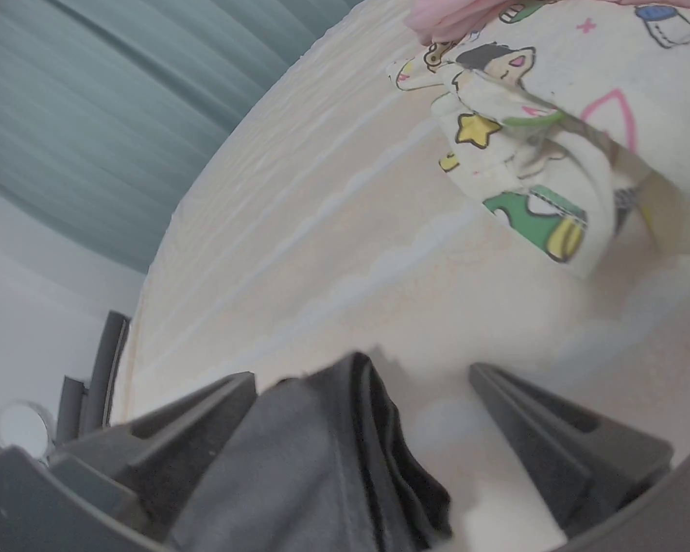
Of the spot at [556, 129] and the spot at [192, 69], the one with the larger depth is the spot at [192, 69].
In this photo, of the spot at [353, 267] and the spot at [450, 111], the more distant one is the spot at [353, 267].
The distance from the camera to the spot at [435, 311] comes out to 4.1in.
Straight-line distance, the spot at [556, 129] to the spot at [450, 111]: 2.2in.
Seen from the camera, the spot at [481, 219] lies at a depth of 4.0in.
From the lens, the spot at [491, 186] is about 3.7in away.
